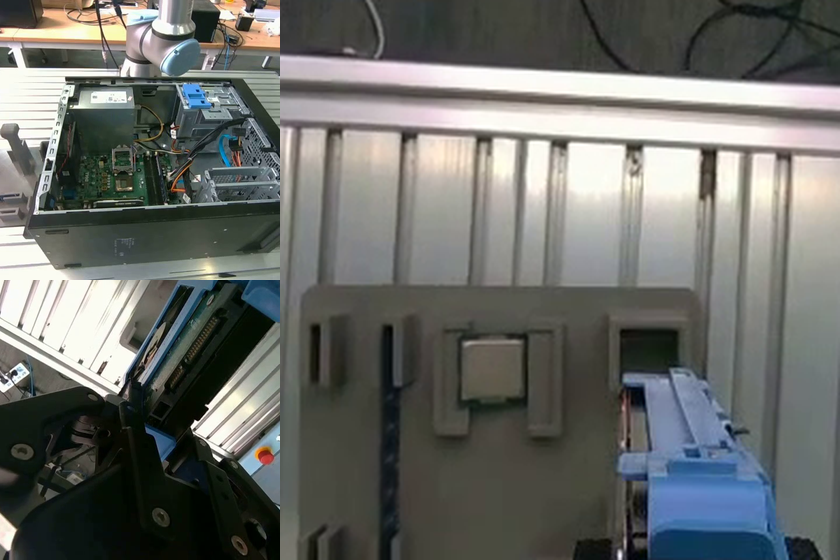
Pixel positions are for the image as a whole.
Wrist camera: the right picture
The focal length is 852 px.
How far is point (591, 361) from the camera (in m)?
0.440
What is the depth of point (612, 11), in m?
1.306
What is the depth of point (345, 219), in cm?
44.9
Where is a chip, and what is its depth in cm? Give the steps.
Pixel: (488, 370)
Opposite edges: (492, 336), (492, 403)
Size in the image = 403 - 336 = 67 px
Physical size: about 3.4 cm
Depth = focal length * physical size / size in the image = 852 * 3.4 / 67 = 43.2 cm
